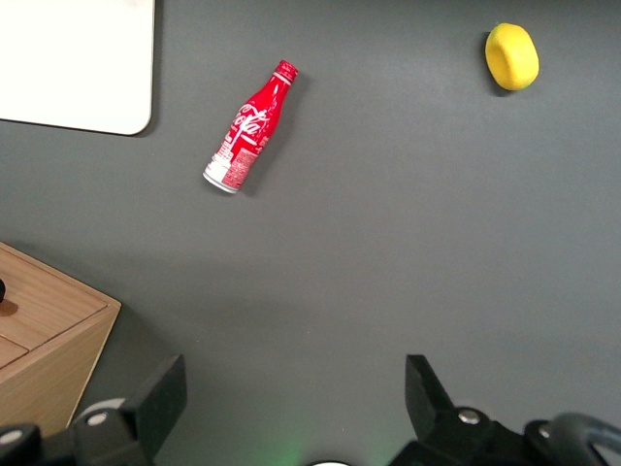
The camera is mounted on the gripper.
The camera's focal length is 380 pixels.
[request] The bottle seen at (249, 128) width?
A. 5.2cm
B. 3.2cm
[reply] A
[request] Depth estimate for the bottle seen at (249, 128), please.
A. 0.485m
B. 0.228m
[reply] A
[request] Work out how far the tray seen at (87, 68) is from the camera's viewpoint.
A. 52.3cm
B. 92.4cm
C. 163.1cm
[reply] A
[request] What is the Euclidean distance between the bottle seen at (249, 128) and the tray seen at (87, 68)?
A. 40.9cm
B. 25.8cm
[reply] B
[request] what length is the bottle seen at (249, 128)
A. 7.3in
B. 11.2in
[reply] A
